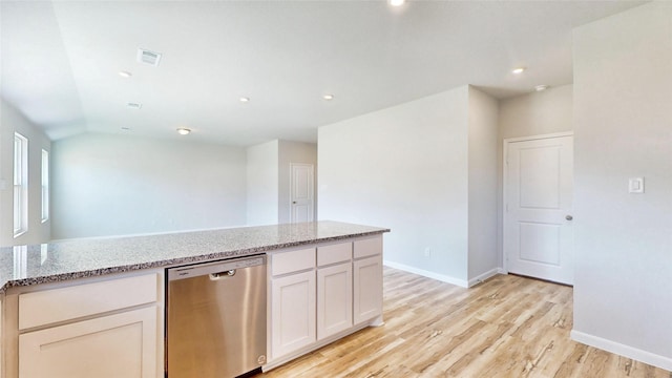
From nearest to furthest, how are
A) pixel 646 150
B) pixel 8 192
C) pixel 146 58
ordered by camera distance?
pixel 646 150 < pixel 146 58 < pixel 8 192

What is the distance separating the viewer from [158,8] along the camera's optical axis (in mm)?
2006

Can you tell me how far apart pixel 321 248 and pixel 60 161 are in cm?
744

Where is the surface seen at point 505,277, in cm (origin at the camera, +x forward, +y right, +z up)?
(400, 237, -124)

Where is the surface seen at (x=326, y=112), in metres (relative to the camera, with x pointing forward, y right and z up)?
(4.89, -0.17, 1.30)

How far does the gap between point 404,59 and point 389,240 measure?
2.74m

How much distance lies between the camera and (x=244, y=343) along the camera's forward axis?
6.03 ft

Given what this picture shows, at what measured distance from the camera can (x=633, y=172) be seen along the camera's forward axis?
82.6 inches

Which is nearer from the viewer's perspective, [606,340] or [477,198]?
[606,340]

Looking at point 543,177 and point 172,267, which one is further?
point 543,177

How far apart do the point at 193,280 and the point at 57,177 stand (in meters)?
7.16

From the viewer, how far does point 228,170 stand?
851 cm

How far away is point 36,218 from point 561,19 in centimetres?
781

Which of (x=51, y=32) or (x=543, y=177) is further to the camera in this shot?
(x=543, y=177)

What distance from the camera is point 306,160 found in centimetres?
816

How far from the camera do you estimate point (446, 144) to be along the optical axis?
3.83m

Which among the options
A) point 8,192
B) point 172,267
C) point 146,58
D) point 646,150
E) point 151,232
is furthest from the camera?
point 151,232

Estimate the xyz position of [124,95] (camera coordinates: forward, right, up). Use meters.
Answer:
(3.82, -2.82, 1.25)

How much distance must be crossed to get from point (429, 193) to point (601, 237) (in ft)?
6.47

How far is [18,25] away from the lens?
85.3 inches

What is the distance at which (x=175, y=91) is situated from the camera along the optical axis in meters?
3.72

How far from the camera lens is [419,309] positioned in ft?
9.78

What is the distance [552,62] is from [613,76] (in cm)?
88
